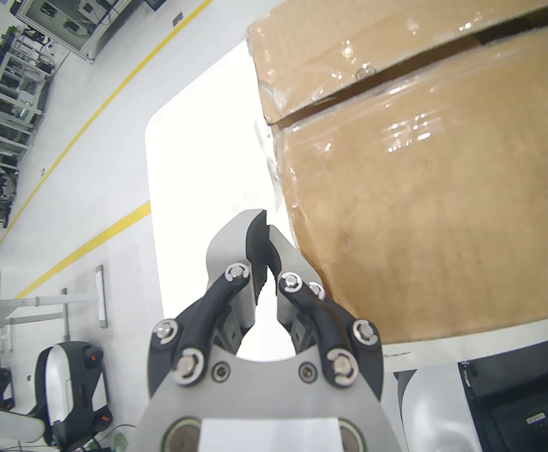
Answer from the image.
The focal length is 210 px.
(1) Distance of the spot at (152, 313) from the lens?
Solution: Approximately 124.1 cm
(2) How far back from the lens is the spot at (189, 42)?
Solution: Approximately 148.0 cm
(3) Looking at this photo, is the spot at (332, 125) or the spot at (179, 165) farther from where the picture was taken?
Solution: The spot at (179, 165)
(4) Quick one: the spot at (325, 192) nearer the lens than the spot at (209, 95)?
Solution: Yes
